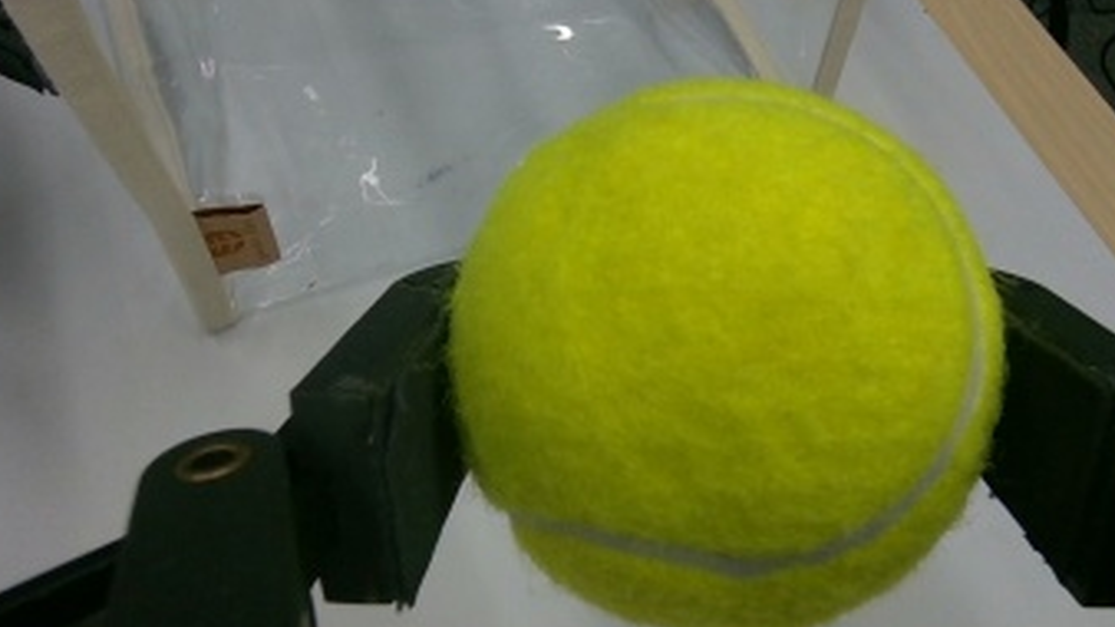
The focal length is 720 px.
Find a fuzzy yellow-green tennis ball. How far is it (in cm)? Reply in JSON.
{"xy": [730, 358], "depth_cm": 6.8}
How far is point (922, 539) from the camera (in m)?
0.072
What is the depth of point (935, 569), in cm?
24.4
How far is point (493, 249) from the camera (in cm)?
7.9
